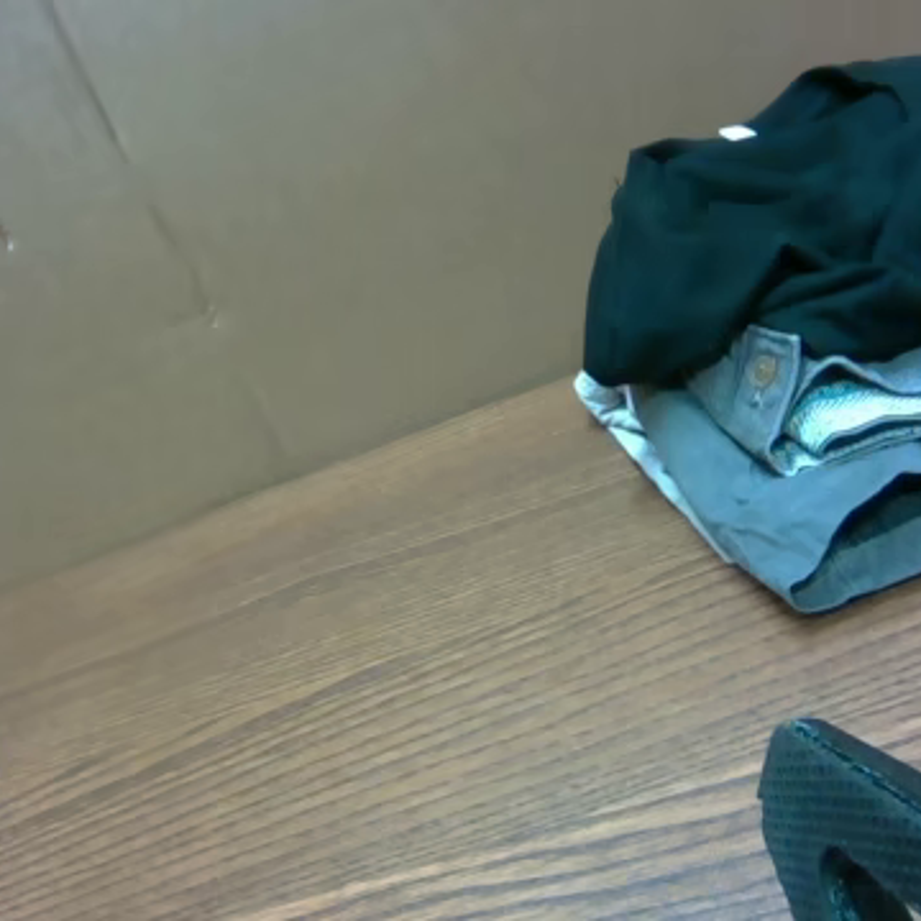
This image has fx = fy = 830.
Operator: In the camera frame, which vertical direction should the end effector take to move away from the black garment located at (873, 228): up or down?
Robot: down
Operator: In this frame, does nudging the gripper right put more distance between it and the black garment located at (873, 228)?
Robot: no
Operator: Given a maximum fingertip travel of 0.47 m, is the grey garment located at (771, 392) out of reach of the gripper?
Robot: no
Operator: If the gripper moves 0.48 m forward, will its fingertips overshoot the black garment located at (873, 228)?
Robot: yes
